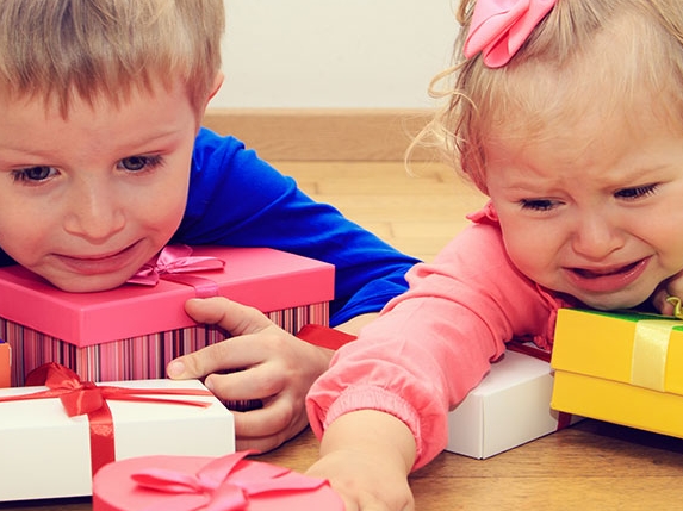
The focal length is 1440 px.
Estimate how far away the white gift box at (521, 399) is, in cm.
91.7
